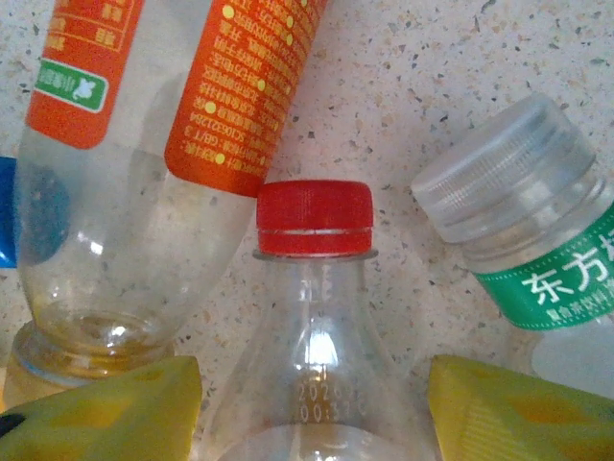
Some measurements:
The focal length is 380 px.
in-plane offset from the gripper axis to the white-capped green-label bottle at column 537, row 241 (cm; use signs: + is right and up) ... (5.0, 3.4)
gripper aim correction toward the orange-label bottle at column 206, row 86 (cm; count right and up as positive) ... (-2.2, 6.6)
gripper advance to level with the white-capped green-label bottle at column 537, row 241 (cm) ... 0.7
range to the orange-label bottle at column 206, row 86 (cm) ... 7.5
